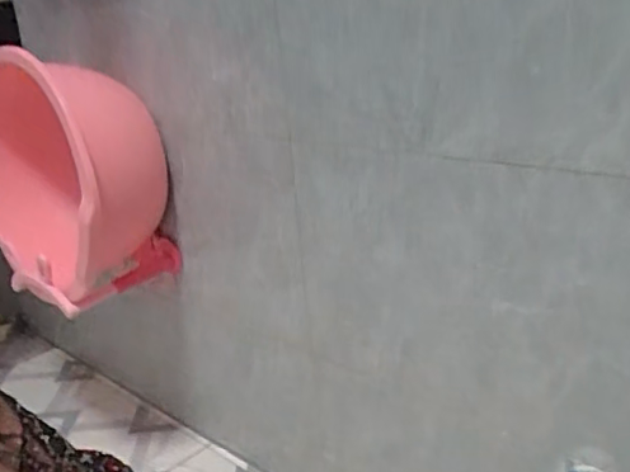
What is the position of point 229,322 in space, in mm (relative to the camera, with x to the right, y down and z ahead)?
(-125, 127, 1037)

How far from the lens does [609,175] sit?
0.589 m

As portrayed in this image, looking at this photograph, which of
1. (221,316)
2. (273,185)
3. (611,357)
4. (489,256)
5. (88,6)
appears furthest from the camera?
(221,316)

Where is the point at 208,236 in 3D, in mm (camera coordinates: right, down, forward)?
(-147, 1, 989)

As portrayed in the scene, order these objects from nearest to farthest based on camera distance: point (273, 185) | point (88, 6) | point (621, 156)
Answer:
point (621, 156), point (273, 185), point (88, 6)

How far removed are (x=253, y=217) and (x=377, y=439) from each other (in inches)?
12.86

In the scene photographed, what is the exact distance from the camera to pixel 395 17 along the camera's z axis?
0.543 meters

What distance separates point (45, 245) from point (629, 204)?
76.5 cm

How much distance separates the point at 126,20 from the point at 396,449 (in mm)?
650

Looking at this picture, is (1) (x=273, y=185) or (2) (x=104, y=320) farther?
(2) (x=104, y=320)

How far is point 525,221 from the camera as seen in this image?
0.657 meters

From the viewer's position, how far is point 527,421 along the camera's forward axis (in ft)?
2.427

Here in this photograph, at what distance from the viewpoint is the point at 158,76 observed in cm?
92.0

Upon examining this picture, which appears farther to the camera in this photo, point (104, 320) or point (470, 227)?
point (104, 320)

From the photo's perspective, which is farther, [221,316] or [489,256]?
[221,316]

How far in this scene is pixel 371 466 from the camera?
3.090 ft

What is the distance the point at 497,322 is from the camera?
712 millimetres

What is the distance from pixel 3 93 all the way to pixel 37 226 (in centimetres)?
18.7

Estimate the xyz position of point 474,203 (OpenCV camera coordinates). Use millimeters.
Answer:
(152, -31, 686)

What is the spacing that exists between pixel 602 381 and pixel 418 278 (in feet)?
0.672

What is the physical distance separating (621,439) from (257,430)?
21.65 inches

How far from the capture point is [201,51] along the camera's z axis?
860mm

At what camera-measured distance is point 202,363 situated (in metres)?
1.096
